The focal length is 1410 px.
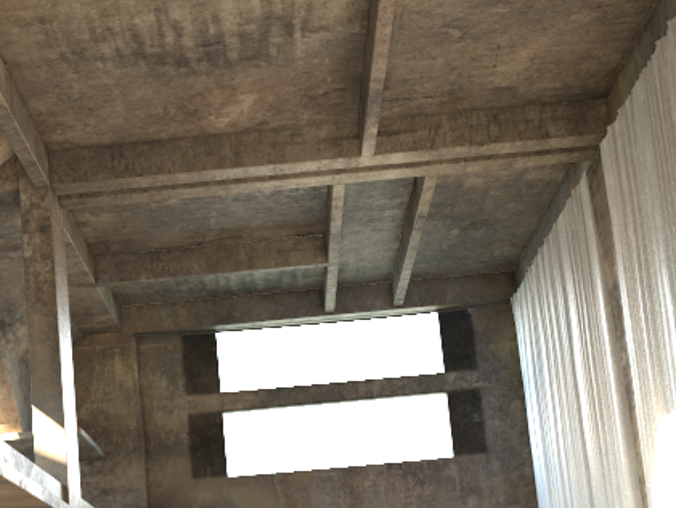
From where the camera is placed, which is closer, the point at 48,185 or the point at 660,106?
the point at 660,106

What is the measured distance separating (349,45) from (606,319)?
237 inches

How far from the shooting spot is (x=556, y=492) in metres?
26.0

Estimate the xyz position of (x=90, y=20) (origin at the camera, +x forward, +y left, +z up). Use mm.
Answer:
(16891, 2922, 2735)

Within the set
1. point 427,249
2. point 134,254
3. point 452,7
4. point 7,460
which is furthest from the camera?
point 427,249

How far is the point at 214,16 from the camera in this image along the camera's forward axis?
17.2 m

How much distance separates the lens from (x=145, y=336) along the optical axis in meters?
29.6

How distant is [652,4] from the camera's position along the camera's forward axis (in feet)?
59.7

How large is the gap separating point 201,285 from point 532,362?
6.75 metres

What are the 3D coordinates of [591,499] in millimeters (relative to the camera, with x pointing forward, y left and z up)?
(23056, -4146, -4006)

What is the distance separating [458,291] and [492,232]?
2.96 metres

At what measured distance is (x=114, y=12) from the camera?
16770 millimetres

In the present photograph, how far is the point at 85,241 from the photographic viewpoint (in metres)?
24.9

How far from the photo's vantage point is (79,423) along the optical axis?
28.7m

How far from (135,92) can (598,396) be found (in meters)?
8.55

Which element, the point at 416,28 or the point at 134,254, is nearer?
the point at 416,28

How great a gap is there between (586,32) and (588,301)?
4949 millimetres

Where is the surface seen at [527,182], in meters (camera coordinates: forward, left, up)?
(24.39, -3.19, 1.18)

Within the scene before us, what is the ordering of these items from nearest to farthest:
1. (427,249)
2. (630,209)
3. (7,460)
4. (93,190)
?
(7,460), (630,209), (93,190), (427,249)

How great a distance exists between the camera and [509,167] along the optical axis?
2189cm

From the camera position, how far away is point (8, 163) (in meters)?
20.6

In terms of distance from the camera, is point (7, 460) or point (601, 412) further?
point (601, 412)

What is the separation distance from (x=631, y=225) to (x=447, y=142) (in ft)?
9.97
